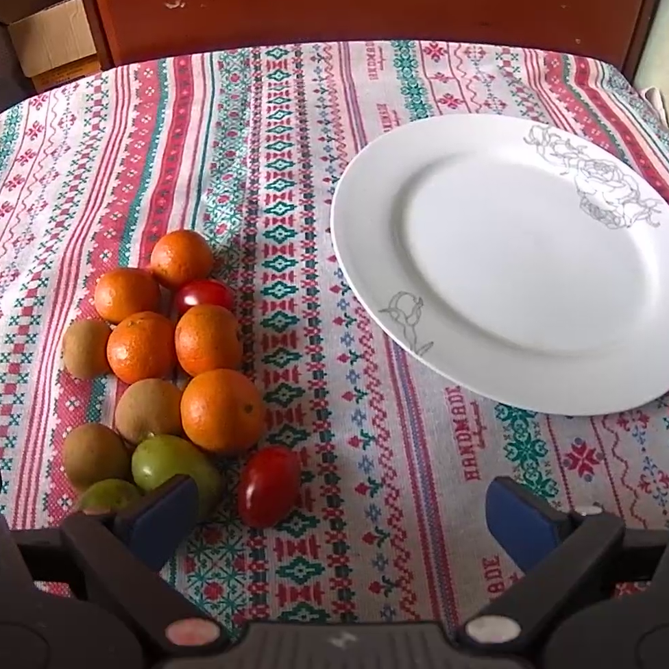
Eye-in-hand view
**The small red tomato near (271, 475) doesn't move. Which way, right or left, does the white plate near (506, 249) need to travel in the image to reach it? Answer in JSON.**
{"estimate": "left"}

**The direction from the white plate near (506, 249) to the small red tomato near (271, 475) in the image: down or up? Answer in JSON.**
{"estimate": "down"}

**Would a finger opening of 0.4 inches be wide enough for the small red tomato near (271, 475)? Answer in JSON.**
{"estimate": false}

